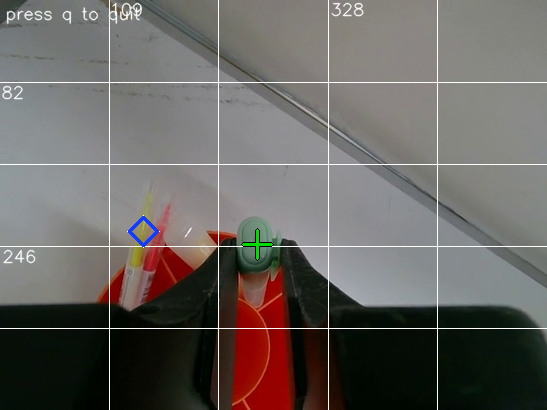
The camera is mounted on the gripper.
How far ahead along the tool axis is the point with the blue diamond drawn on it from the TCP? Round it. 3 cm
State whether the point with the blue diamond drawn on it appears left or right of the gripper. Left
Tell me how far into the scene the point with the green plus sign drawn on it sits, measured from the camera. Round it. 13 cm
